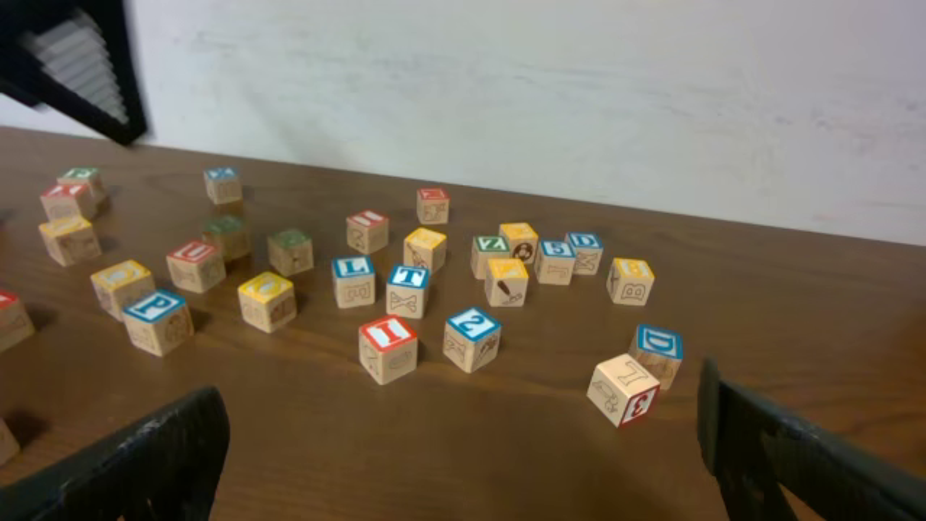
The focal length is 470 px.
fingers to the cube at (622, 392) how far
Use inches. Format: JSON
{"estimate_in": 9.0}
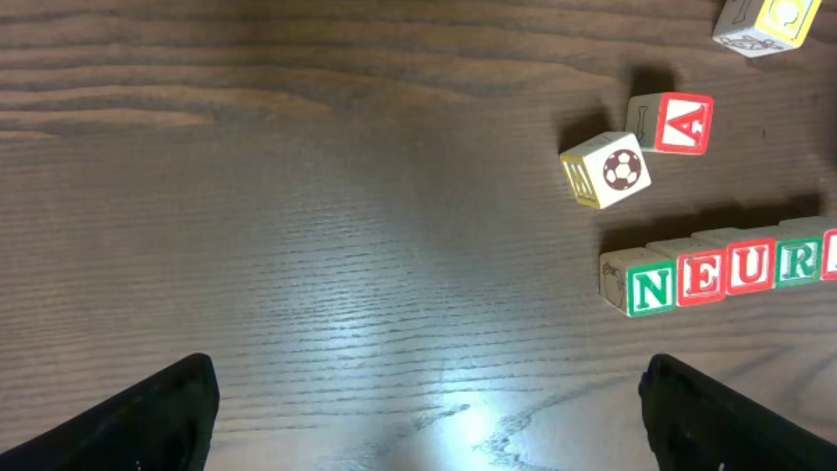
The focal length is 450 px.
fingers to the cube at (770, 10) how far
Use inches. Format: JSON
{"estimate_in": 10.3}
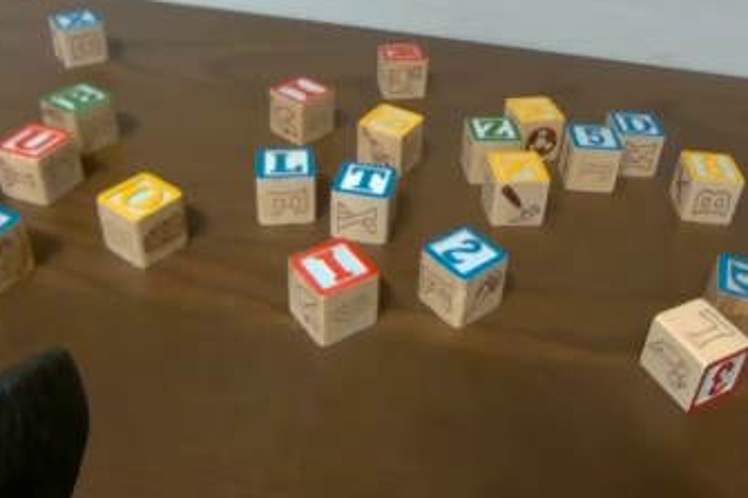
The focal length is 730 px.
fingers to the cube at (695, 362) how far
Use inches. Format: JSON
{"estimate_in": 9.1}
